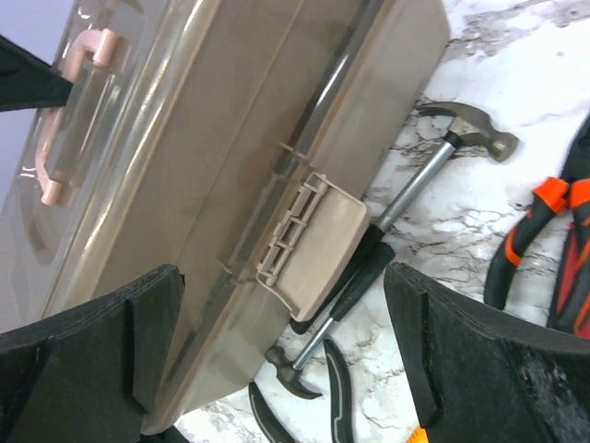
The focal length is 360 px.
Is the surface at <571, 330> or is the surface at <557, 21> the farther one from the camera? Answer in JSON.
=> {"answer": "surface at <557, 21>"}
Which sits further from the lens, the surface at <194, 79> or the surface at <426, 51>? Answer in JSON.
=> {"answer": "surface at <426, 51>"}
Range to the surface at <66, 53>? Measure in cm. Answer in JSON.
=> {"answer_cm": 27.1}
